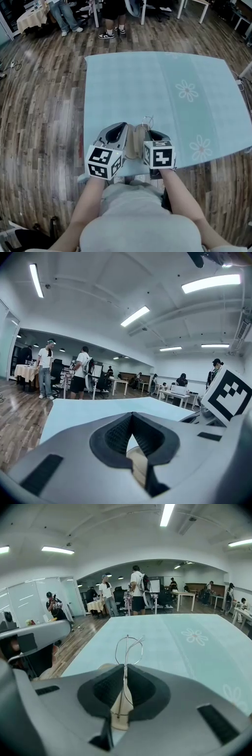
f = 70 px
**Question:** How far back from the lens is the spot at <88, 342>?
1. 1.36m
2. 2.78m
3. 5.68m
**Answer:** 2.

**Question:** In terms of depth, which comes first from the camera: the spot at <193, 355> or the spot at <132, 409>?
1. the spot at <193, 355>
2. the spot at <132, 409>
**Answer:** 2.

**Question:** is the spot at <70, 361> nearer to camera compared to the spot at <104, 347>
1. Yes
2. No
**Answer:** 2.

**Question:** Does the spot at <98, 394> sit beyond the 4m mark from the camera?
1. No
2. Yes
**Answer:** 1.

